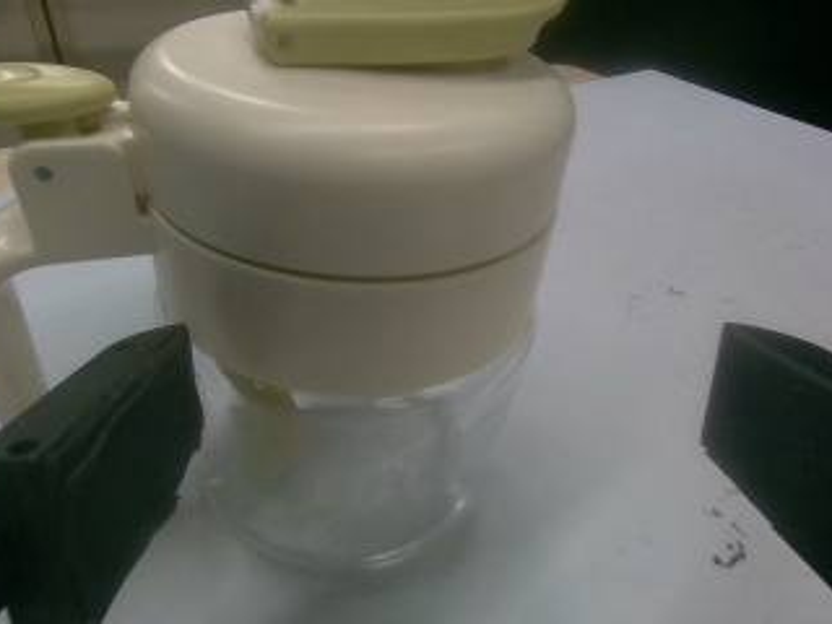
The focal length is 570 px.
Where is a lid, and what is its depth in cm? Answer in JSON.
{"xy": [344, 172], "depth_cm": 7.6}
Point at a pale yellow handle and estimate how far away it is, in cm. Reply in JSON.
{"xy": [37, 97], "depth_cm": 8.1}
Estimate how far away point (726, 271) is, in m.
0.274
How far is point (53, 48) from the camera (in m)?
1.202
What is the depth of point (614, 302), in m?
0.246
